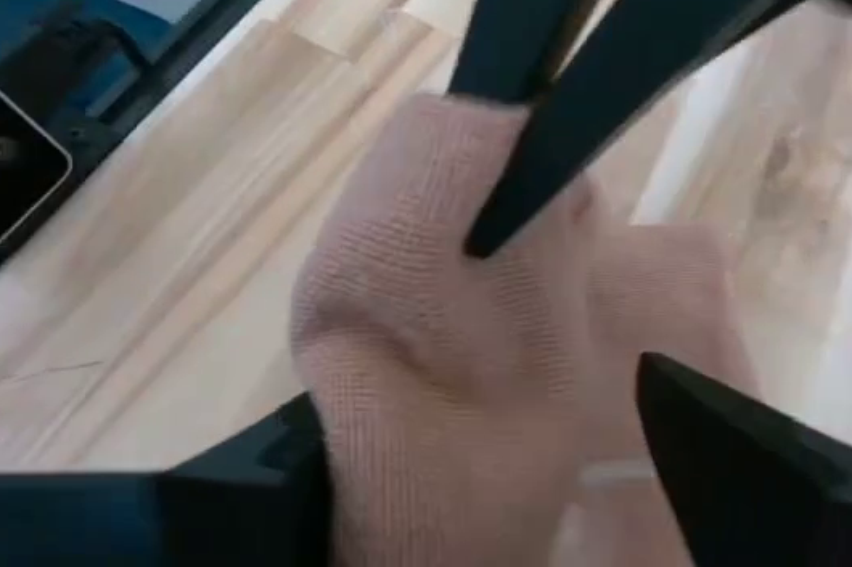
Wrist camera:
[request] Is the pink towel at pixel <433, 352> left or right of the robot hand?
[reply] left
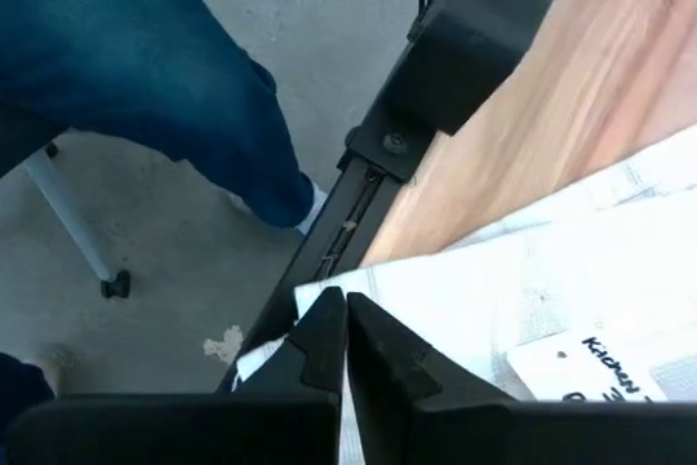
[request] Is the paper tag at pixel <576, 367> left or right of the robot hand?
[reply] right
